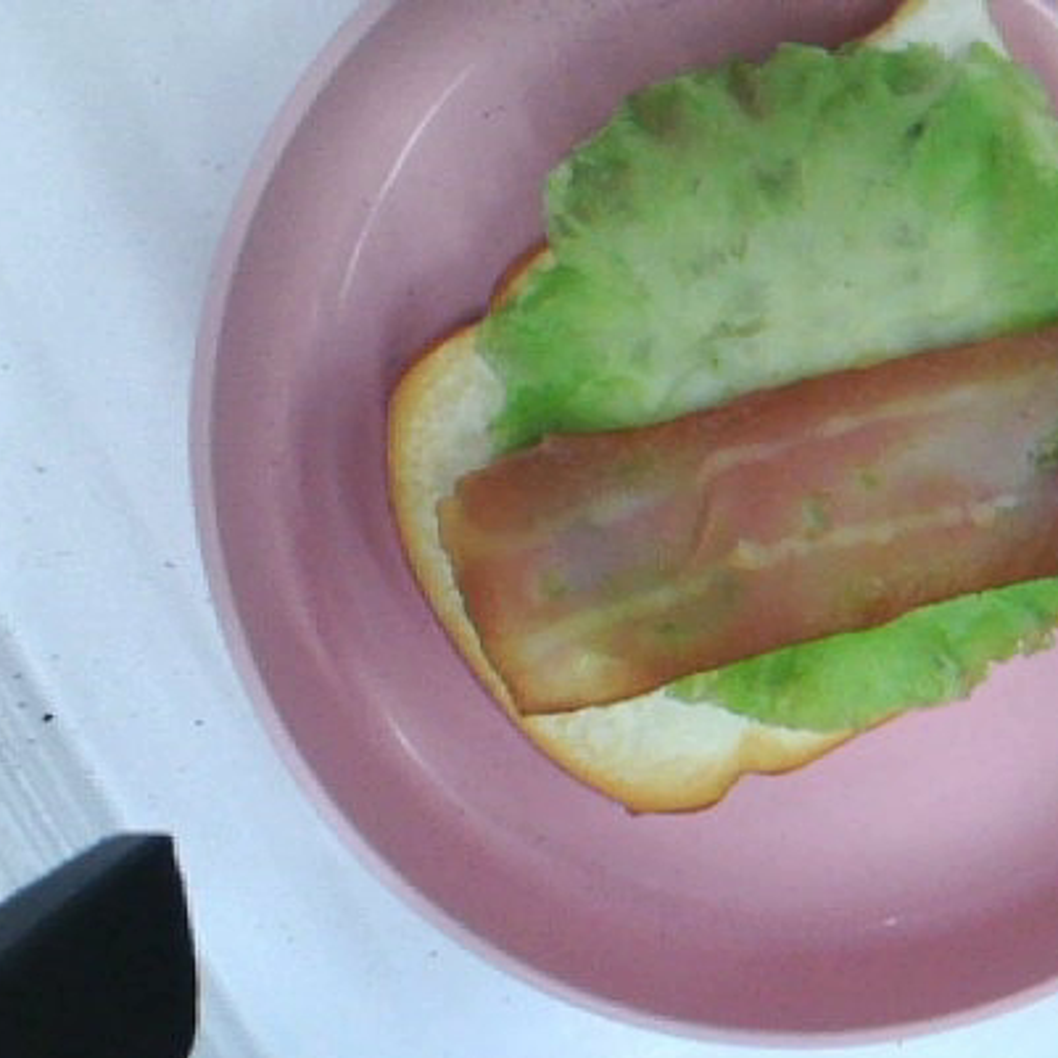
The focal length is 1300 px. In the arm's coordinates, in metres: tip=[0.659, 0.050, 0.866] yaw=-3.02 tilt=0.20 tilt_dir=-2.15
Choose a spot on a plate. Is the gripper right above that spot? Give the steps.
Plate: at (995, 842)
Spot straight below the gripper: (626, 643)
Gap right in the image: about 0.077 m
Gap up in the image: about -0.050 m
Image right, in the arm's axes = (cos(yaw), sin(yaw)) = (cos(-3.02), sin(-3.02)) = (-0.993, -0.121)
Image up, in the arm's axes = (-sin(yaw), cos(yaw)) = (0.121, -0.993)
Move = gap right * image right + gap up * image up = 0.077 * (-0.993, -0.121) + (-0.050) * (0.121, -0.993) = (-0.083, 0.040) m
Target = tip + move = (0.659, 0.050) + (-0.083, 0.040) = (0.576, 0.090) m
Length of the move = sqrt((-0.083)^2 + 0.040^2) = 0.092 m
Lined up (within 0.02 m)? 0.092 >= 0.02, so no
